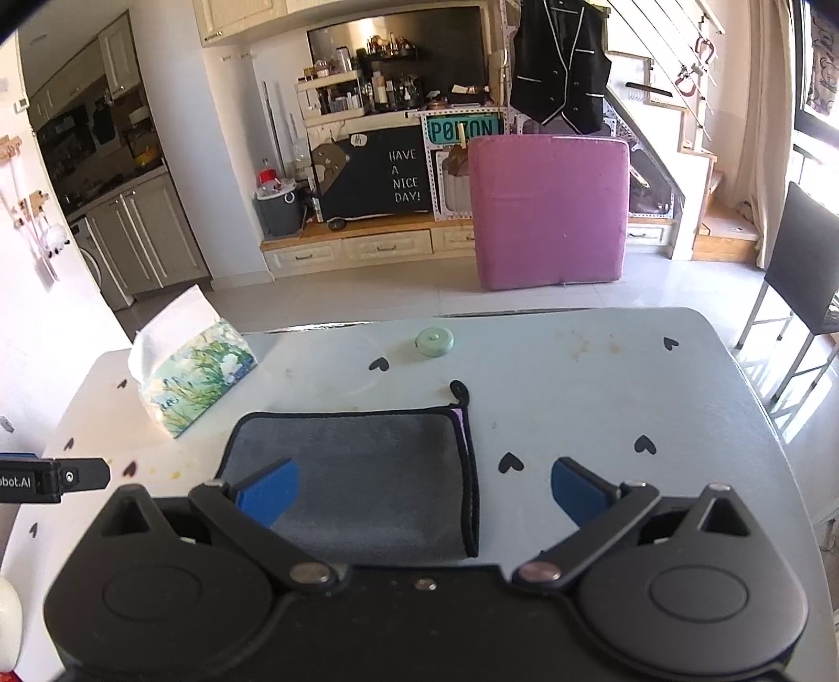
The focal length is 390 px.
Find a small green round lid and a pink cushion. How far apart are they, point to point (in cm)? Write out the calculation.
Small green round lid: pixel (435, 342), depth ≈ 52.9 cm
Pink cushion: pixel (549, 197), depth ≈ 155.6 cm
Difference in the image plane ≈ 88.1 cm
Depth difference = 155.6 − 52.9 = 102.7 cm
Total distance = √(difference in the image plane² + depth difference²) = √(88.1² + 102.7²) = 135.3 cm
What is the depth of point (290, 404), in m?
0.49
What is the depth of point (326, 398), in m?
0.49
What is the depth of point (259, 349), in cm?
57.8
